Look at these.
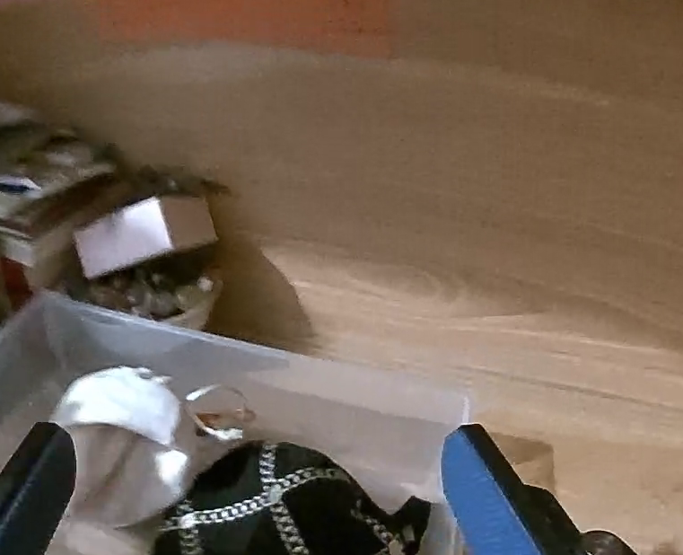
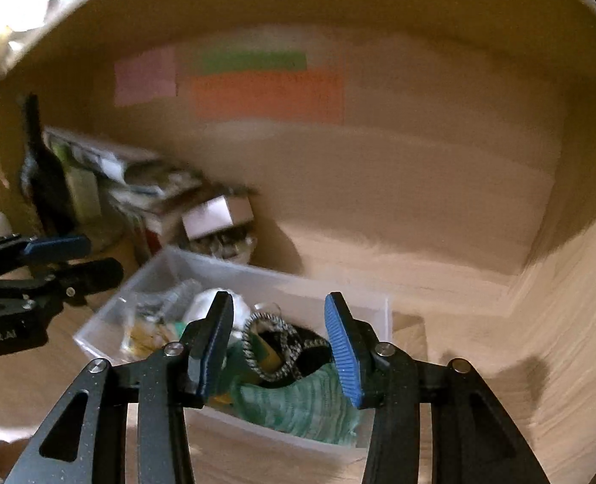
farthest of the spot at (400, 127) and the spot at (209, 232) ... The spot at (209, 232)
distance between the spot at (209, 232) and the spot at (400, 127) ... 26.0cm
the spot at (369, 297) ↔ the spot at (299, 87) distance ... 24.2cm
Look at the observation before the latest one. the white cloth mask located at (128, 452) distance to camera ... 22.9cm
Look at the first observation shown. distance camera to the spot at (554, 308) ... 35.7cm
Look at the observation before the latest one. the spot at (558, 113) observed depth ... 29.9cm
